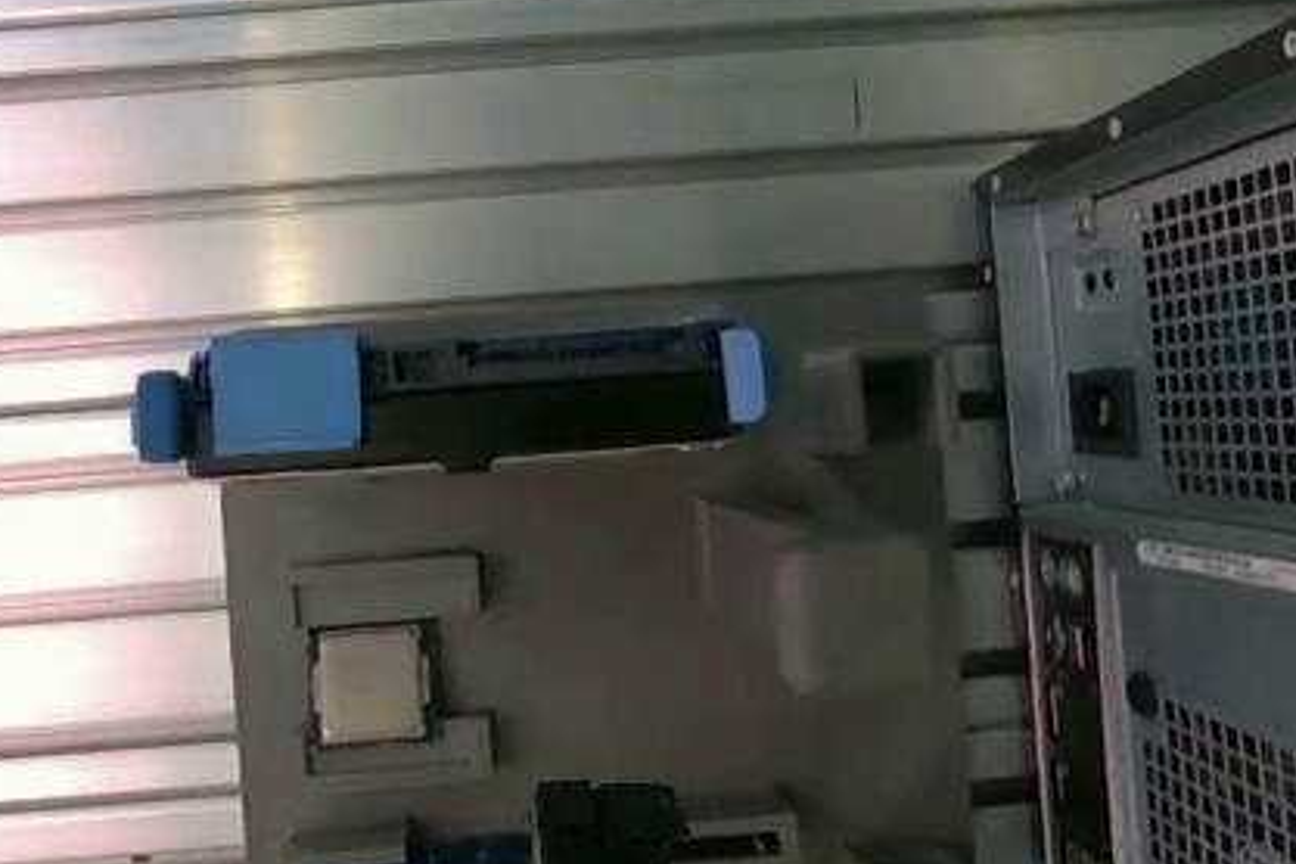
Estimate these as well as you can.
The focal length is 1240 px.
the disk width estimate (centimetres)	2.3
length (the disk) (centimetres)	10.9
